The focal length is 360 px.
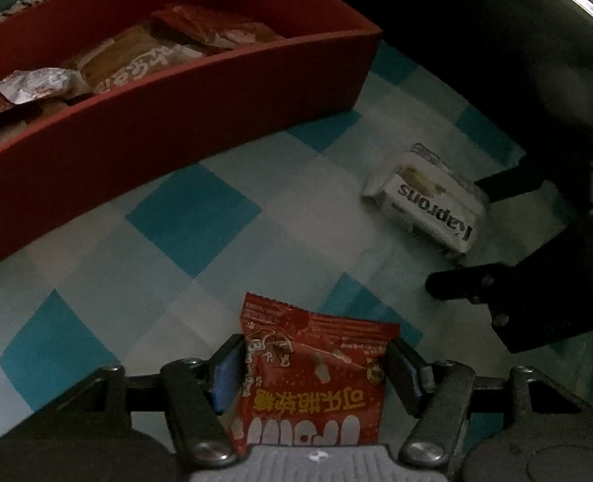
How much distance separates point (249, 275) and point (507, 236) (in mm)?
178

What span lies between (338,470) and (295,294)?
12.6 cm

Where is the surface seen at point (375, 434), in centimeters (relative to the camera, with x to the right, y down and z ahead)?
(3.0, 7.6, 12.6)

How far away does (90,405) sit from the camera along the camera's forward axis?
0.075 metres

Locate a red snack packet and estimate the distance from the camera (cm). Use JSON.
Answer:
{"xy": [315, 384], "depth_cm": 13.2}

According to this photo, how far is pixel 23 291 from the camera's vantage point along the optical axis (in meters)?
0.153

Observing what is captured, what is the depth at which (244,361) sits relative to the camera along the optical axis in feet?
0.424

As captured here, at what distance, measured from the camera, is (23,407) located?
0.413 feet

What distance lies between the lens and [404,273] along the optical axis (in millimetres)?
194

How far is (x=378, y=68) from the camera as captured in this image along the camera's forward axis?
280 mm

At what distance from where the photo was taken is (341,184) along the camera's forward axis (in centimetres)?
21.5

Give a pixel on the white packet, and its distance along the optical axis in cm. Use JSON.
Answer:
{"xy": [426, 205], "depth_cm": 19.8}

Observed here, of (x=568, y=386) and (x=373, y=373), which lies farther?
(x=568, y=386)

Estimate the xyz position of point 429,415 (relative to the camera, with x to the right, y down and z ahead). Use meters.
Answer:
(0.029, 0.038, 0.069)

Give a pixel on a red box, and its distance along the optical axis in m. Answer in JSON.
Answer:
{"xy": [145, 117], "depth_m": 0.156}

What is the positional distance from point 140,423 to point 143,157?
13.1 cm

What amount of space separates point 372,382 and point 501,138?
0.250m

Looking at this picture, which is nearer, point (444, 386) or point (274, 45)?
point (444, 386)

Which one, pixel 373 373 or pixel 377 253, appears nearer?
pixel 373 373

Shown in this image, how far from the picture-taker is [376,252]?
0.647 feet
